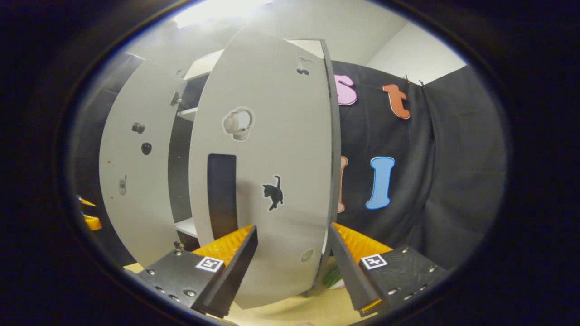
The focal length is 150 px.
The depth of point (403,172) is 63.1 cm.
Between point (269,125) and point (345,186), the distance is 56.4 cm.
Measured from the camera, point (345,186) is 66.8 cm away.
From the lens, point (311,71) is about 26.8 cm away.
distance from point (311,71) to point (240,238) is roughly 37.6 cm
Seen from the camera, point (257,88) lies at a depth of 21.3 cm.
